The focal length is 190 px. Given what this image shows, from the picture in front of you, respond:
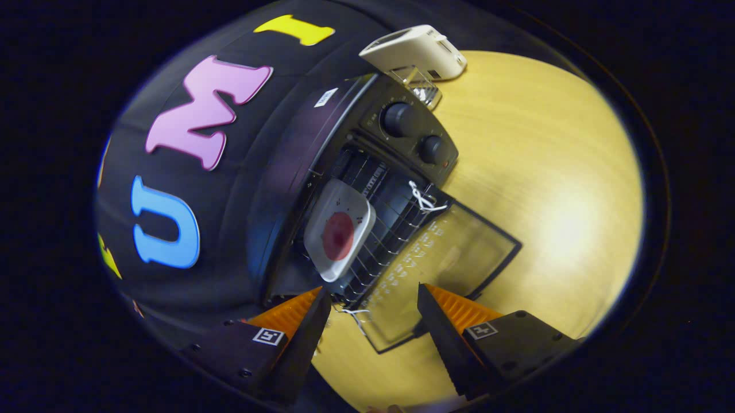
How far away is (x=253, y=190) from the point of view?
44.9 centimetres

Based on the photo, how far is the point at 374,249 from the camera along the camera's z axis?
10.29 inches

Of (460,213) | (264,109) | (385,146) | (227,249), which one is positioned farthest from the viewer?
(227,249)

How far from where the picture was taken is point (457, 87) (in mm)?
263

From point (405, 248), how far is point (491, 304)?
14.9cm

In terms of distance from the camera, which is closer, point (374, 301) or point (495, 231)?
point (495, 231)

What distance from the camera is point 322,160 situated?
13.2 centimetres

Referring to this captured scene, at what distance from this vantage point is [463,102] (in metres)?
0.250

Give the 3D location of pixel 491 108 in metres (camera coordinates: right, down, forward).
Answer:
(0.194, -0.197, 0.211)

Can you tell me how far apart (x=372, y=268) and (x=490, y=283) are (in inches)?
6.14

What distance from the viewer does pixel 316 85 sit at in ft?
1.314

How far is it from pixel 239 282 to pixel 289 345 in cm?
67.8

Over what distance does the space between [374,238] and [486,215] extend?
15.8cm

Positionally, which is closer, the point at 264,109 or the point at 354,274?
the point at 354,274

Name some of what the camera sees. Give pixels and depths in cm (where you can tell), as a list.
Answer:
- square white plate (339,230)
- glass door (448,269)
- wire metal rack (396,223)
- glossy black toaster oven (321,172): 13.6 cm

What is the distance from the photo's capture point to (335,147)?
0.427 ft

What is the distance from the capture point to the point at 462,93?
253 mm

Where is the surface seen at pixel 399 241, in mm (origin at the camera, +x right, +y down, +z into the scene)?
(34, 40, 232)
